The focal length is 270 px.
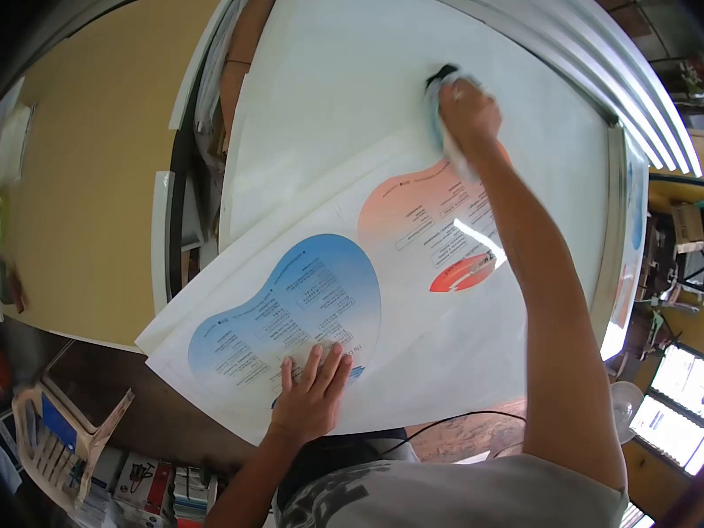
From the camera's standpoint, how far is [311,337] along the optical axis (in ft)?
1.19

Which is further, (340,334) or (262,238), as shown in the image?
(340,334)

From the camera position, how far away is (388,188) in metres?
0.35

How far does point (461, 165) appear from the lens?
35.0 centimetres

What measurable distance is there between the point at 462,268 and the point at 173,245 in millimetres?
468

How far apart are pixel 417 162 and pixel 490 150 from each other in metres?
0.10

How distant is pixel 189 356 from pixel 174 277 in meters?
0.14

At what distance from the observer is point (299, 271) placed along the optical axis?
344 millimetres

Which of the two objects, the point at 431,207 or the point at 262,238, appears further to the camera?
the point at 431,207

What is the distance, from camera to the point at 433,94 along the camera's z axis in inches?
12.94

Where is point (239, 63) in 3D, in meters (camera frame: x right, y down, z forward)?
(-0.193, -0.339, 0.330)

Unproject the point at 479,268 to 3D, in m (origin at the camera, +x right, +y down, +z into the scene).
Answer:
(0.209, 0.006, 0.408)

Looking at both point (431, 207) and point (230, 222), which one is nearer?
point (230, 222)

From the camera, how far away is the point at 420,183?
363 millimetres

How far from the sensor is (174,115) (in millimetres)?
295

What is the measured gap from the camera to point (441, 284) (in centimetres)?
39.9

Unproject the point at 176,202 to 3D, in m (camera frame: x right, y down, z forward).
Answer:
(-0.285, -0.103, 0.361)

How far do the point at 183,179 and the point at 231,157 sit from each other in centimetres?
15.2

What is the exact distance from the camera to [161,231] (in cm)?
32.5

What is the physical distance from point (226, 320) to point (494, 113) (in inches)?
18.61

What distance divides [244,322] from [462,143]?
0.39m
